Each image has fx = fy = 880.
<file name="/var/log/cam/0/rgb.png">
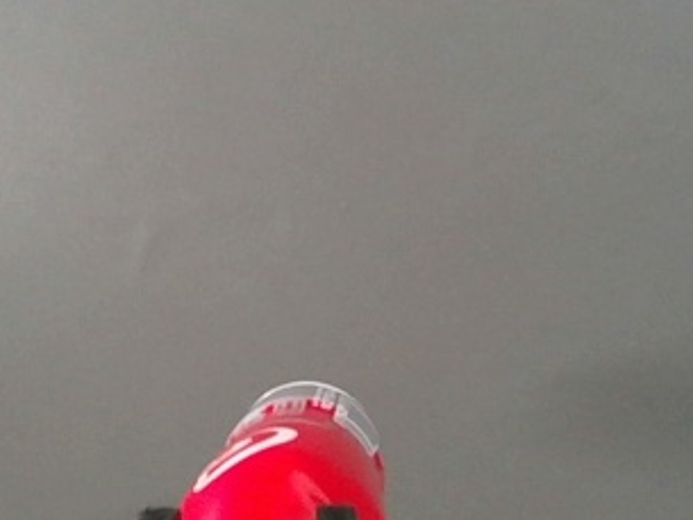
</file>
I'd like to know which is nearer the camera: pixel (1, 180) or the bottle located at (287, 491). bottle located at (287, 491)
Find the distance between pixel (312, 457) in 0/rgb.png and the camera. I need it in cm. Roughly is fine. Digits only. 19
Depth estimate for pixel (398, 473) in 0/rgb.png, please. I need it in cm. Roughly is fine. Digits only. 55
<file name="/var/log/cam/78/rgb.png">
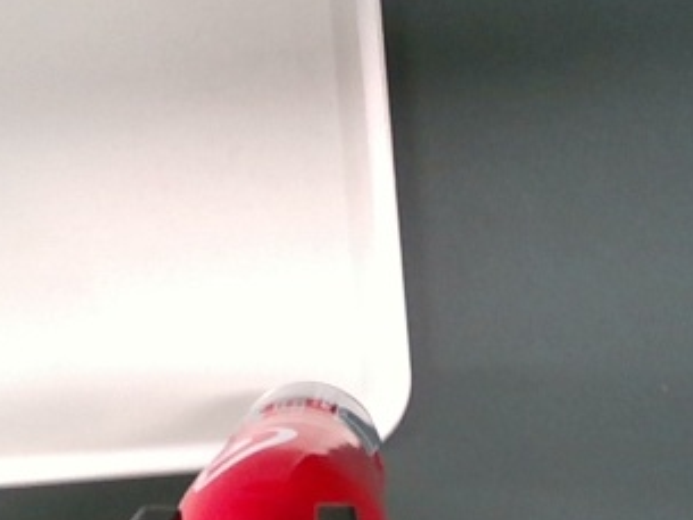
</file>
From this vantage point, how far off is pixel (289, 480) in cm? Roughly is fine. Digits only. 18
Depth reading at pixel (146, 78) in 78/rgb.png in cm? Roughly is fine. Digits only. 37
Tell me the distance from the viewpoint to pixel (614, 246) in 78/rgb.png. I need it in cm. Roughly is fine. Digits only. 39
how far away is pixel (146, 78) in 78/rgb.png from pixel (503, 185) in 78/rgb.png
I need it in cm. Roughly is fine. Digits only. 16
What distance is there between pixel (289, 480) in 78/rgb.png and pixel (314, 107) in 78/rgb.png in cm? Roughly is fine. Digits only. 23
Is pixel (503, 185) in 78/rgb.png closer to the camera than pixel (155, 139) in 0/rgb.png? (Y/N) Y.
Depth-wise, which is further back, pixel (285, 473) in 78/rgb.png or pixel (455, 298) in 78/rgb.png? pixel (455, 298) in 78/rgb.png
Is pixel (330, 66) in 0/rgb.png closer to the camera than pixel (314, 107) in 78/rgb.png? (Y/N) N.
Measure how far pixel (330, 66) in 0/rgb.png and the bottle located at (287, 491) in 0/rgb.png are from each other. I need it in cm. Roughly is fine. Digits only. 39
